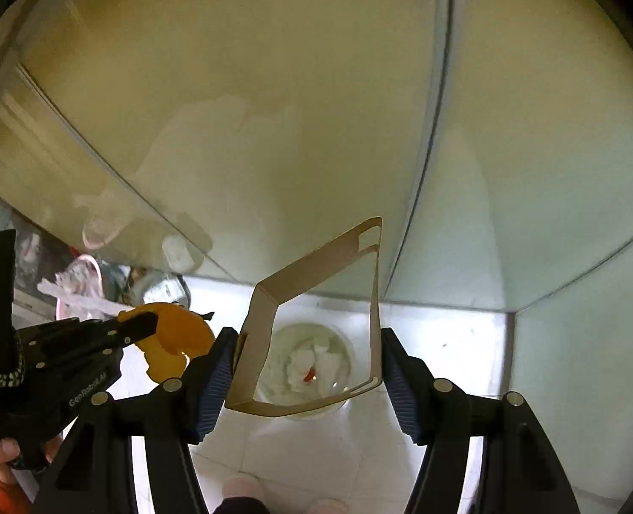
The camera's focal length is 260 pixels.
Looking at this photo, what's the depth of the spot at pixel column 323, row 433, in inches? Roughly is fine. Use a full sentence.
The spot at pixel column 323, row 433 has a depth from the camera of 20 inches.
Compare the spot at pixel column 249, row 169 with the spot at pixel column 297, row 87: which one is closer to the camera? Use a full sentence.
In the depth comparison of the spot at pixel column 249, row 169 and the spot at pixel column 297, row 87, the closer one is the spot at pixel column 297, row 87.
Could you check if the bin at pixel column 308, row 366 is closer to the camera than 11 inches? Yes or no?
No.
The spot at pixel column 471, row 173: less than 9 inches from camera? Yes or no?
Yes.
Is the spot at pixel column 304, row 173 out past 5 inches from the camera? Yes or no?
Yes.
What's the 3D distance the spot at pixel column 426, row 312 to the bin at pixel column 308, row 366, in inches? Roughly is fine. Use a full sentence.
The estimated distance from the bin at pixel column 308, row 366 to the spot at pixel column 426, row 312 is 12 inches.
From this vantage point, how far off is the spot at pixel column 494, row 280, in inches? Roughly is fine. Use a full sentence.
The distance from the camera to the spot at pixel column 494, row 280 comes out to 14 inches.
